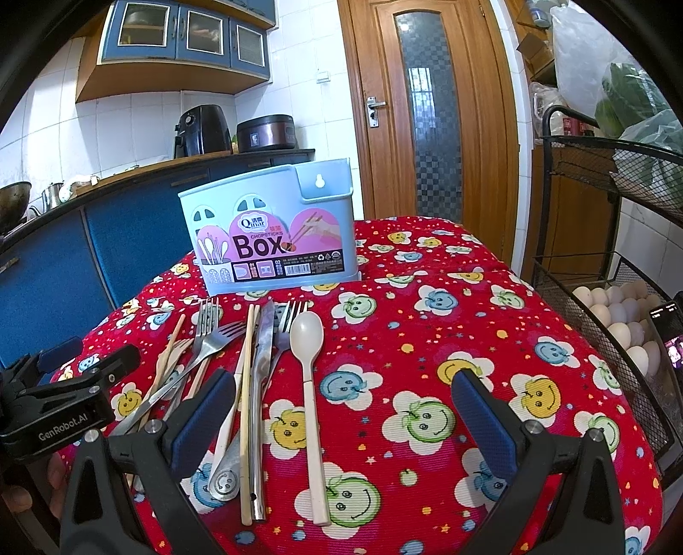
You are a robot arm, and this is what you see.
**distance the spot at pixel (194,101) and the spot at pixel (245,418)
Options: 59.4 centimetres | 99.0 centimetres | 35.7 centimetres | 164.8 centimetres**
164.8 centimetres

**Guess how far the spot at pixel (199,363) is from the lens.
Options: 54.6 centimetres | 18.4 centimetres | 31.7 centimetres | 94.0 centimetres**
18.4 centimetres

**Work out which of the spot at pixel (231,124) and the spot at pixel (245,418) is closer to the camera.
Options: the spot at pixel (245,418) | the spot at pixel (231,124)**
the spot at pixel (245,418)

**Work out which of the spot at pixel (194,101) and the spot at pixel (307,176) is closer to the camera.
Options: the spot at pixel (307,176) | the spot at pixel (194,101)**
the spot at pixel (307,176)

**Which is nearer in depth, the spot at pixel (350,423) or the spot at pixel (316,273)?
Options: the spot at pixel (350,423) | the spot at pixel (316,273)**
the spot at pixel (350,423)

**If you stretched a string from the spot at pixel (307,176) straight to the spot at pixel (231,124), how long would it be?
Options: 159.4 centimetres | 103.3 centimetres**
159.4 centimetres

